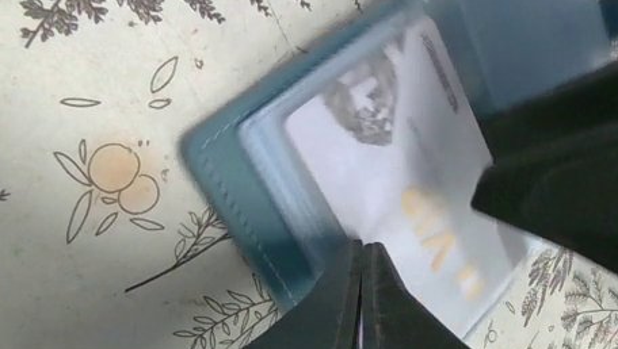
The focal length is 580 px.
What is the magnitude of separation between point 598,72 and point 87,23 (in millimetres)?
131

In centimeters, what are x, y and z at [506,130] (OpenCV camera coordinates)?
(5.9, -1.3, 17.0)

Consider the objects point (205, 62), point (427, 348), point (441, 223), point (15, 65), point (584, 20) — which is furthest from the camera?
point (584, 20)

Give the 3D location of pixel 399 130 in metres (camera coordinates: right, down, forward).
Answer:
(0.025, -0.012, 0.156)

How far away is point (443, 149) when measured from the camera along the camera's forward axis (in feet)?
0.546

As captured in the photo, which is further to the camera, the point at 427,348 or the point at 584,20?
the point at 584,20

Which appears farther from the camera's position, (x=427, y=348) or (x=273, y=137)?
(x=273, y=137)

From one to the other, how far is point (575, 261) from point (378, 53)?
0.155m

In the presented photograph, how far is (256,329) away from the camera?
0.469 feet

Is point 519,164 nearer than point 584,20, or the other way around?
point 519,164

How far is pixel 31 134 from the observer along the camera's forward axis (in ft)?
0.362

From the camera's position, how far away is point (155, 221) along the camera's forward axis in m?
0.126

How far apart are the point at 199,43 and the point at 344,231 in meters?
0.057

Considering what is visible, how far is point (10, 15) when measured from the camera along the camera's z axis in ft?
0.351

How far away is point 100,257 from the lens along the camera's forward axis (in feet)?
0.391

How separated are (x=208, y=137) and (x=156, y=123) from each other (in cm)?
1.2

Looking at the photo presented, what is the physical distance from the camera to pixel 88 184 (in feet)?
0.384

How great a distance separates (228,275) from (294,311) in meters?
0.045

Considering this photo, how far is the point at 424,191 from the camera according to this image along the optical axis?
0.162 m

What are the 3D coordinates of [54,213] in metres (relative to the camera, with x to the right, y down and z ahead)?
(-0.047, 0.007, 0.113)

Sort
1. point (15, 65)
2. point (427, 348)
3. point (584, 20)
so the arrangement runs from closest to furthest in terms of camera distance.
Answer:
1. point (427, 348)
2. point (15, 65)
3. point (584, 20)

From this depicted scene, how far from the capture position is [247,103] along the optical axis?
13.7cm
